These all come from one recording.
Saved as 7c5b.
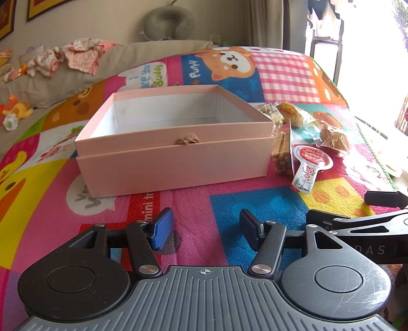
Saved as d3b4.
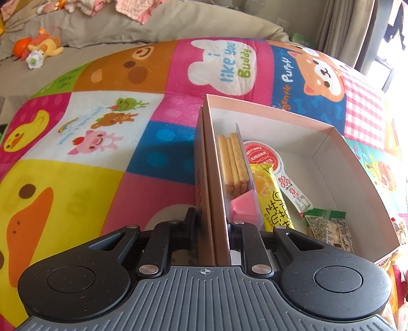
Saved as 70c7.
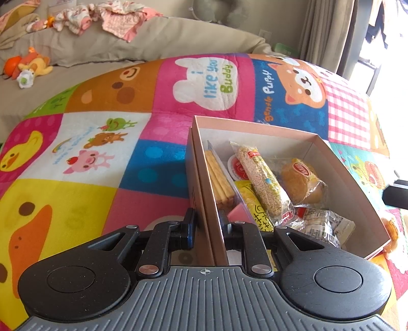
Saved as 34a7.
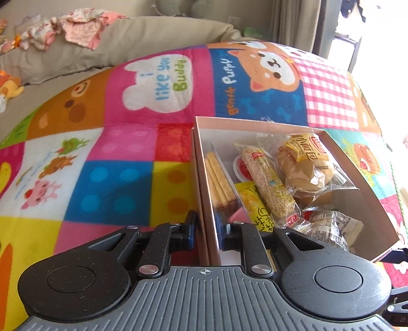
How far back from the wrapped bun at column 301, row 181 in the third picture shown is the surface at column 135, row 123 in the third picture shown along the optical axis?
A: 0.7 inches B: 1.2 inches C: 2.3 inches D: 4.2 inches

D

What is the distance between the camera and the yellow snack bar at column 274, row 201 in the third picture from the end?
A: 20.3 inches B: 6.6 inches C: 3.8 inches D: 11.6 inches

B

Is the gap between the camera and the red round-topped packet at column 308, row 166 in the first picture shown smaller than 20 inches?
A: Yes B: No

A

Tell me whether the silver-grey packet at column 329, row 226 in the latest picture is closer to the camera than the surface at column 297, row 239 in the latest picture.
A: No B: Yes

A

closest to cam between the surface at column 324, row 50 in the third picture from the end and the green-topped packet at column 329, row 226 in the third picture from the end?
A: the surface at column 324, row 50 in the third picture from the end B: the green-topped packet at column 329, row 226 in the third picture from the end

B

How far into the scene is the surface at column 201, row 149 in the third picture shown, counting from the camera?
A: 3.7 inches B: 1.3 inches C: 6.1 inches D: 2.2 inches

C

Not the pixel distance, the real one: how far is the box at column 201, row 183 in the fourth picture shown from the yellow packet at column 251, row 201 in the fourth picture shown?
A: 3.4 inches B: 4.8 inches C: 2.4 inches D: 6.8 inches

C

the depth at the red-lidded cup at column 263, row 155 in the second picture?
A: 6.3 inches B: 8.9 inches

B

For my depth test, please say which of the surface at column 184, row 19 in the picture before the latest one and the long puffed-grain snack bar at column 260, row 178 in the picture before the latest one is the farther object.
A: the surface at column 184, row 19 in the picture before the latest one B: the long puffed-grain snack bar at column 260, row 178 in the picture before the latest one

A

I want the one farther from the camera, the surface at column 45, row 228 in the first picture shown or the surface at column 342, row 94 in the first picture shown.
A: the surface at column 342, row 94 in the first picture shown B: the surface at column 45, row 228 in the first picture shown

A

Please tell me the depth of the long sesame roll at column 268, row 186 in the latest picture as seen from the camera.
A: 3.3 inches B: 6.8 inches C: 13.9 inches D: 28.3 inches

B

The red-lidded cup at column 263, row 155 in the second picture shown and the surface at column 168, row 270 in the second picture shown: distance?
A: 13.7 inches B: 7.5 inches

B

